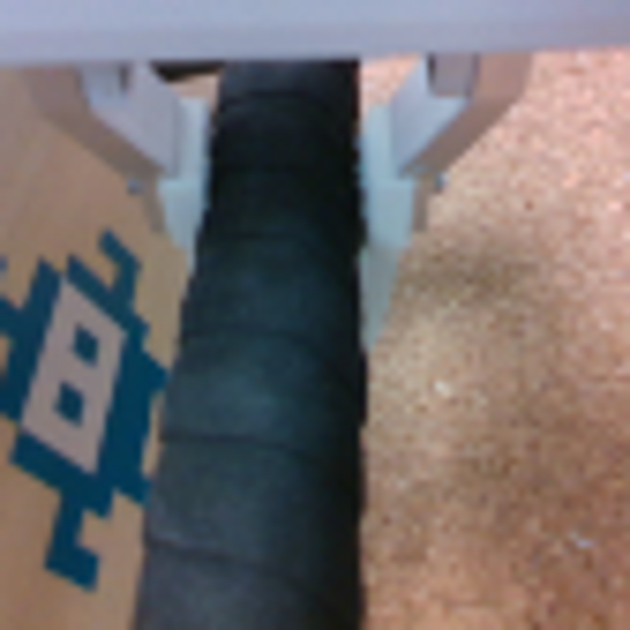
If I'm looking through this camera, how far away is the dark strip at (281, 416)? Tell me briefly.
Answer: The dark strip at (281, 416) sits about 12.1 cm away.
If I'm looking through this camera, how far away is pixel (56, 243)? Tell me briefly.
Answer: Pixel (56, 243) sits about 15.5 cm away.
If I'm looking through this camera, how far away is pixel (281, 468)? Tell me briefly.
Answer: Pixel (281, 468) sits about 11.7 cm away.
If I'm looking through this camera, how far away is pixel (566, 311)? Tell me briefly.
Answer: Pixel (566, 311) sits about 24.6 cm away.
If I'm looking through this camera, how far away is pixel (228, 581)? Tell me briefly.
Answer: Pixel (228, 581) sits about 10.8 cm away.
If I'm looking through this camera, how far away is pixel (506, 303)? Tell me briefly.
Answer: Pixel (506, 303) sits about 25.4 cm away.
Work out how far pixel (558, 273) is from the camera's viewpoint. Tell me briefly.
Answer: The camera is 25.4 cm from pixel (558, 273).
